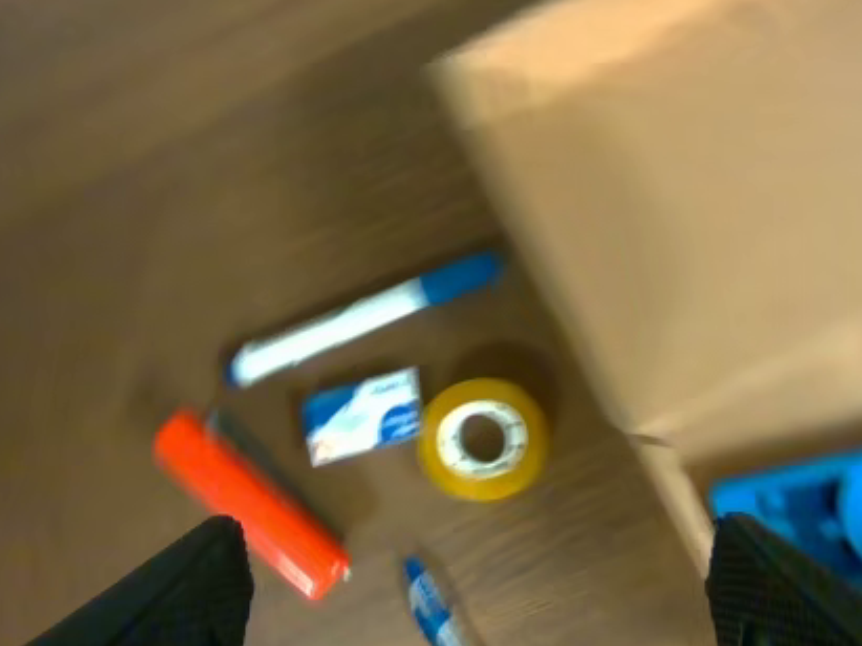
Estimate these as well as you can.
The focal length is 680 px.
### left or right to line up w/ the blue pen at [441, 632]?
Left.

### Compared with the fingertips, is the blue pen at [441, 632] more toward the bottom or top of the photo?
Bottom.

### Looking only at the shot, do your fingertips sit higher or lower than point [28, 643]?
Higher.

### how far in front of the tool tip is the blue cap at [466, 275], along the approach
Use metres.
About 0.223 m.

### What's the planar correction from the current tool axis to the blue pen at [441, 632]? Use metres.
0.021 m left / 0.199 m down.

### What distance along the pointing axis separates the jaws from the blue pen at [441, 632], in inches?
About 5.7 in.

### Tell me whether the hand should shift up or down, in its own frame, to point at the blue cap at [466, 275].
Down.

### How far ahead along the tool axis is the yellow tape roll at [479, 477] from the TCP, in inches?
About 6.7 in.

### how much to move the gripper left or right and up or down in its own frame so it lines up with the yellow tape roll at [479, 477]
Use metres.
0.003 m left / 0.130 m down.

